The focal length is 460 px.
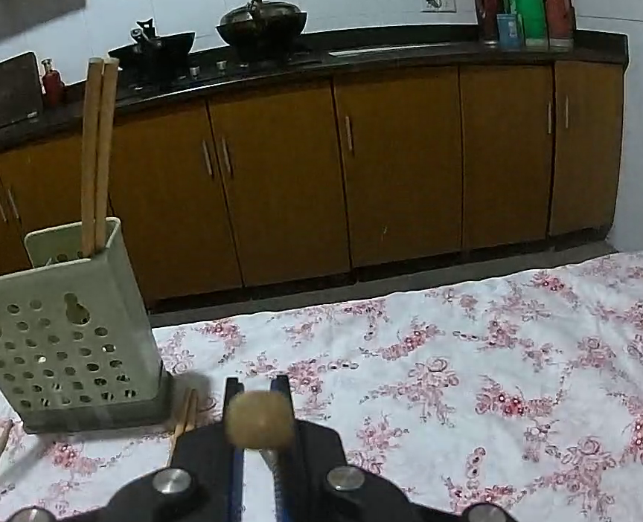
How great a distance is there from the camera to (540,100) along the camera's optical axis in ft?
4.518

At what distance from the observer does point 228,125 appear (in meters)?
1.297

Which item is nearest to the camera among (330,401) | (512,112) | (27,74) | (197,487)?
(197,487)

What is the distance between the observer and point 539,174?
1501 millimetres

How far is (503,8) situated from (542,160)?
2.319 ft

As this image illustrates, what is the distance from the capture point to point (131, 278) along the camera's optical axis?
0.283 m

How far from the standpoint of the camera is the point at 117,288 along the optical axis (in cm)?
25.0

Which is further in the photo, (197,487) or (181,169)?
(181,169)

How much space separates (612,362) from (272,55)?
56.42 inches

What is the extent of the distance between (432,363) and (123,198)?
4.127 feet

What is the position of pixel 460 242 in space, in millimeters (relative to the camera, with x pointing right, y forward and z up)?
(499, 1590, 70)

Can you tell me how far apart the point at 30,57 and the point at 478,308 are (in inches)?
77.78

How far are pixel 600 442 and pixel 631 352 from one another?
114mm

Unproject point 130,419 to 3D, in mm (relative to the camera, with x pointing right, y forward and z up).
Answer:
(-137, 299, -116)

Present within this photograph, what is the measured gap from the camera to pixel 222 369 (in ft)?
1.162

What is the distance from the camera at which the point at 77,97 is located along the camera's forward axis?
1.641 meters

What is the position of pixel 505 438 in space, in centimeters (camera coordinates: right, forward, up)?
(12.5, 26.9, -11.4)

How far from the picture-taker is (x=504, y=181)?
1499 mm

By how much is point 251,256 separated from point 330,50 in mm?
917

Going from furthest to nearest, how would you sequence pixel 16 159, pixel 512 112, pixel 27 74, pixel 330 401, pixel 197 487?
1. pixel 27 74
2. pixel 512 112
3. pixel 16 159
4. pixel 330 401
5. pixel 197 487

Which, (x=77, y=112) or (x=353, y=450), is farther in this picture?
(x=77, y=112)

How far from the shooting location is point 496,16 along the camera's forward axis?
1.614 metres
